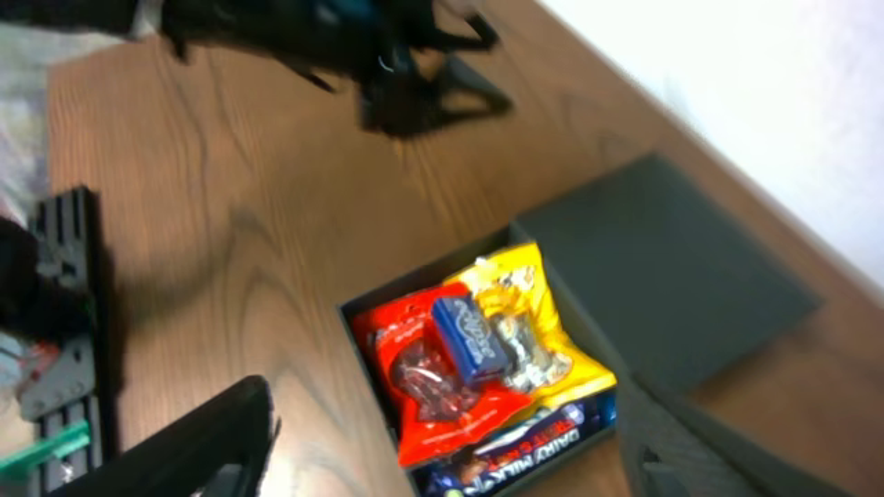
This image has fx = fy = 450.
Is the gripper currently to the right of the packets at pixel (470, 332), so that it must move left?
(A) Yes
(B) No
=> (B)
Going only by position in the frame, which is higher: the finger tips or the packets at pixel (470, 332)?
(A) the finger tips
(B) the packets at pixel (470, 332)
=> (B)
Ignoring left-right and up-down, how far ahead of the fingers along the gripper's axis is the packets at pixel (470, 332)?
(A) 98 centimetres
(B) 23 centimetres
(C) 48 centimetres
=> (B)
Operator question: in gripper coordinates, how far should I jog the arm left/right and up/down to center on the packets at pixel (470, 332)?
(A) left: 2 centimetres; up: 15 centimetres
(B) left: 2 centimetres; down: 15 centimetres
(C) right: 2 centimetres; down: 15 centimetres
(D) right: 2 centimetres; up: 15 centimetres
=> (C)
